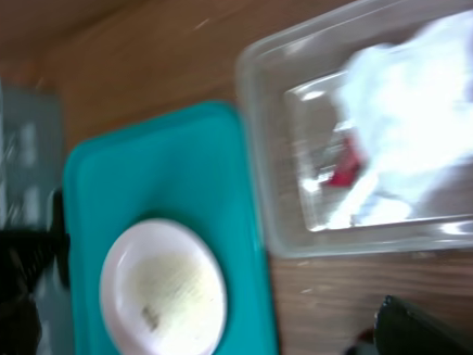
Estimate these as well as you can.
(1) How far forward along the gripper's axis does the teal tray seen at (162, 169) sit relative to the gripper's fingertips?
Solution: 14.2in
(2) From the jaws, how far left or right is the white plate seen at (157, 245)?
Solution: 2.6in to the left
(3) need to line the fingers up with the teal tray, which way, left or right?
Solution: left
